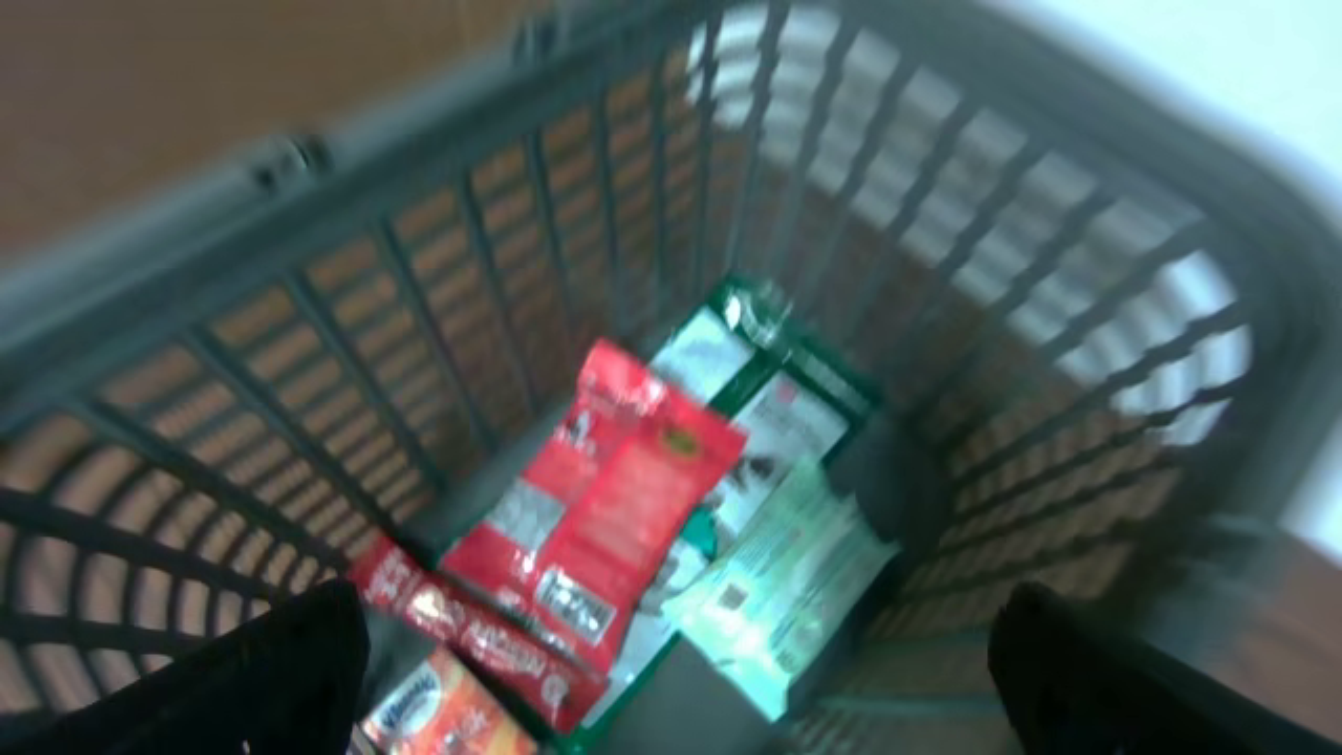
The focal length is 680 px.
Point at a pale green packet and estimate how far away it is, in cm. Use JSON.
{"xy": [762, 609], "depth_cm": 37.9}
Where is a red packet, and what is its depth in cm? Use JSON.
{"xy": [560, 554], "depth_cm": 37.4}
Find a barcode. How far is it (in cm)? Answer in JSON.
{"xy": [579, 609], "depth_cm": 36.6}
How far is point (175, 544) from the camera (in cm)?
26.6
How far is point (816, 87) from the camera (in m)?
0.346
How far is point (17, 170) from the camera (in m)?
0.392
